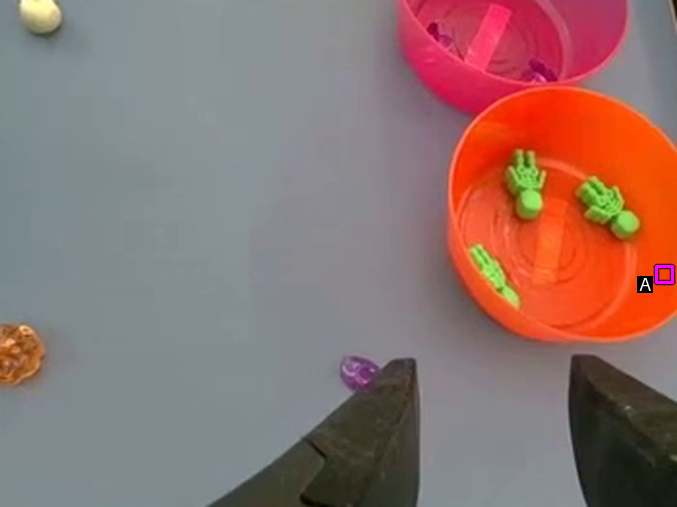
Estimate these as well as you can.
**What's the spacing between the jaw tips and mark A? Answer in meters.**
0.205m

